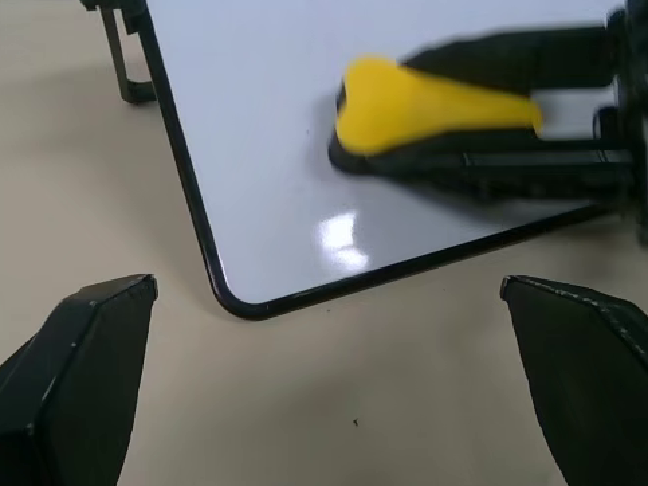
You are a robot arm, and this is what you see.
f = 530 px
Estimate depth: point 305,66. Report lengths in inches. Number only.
7.4
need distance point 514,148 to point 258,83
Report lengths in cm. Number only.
8.7
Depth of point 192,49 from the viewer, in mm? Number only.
179
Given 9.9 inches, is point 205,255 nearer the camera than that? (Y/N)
Y
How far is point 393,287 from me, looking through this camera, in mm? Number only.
182
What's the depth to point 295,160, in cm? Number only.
17.9
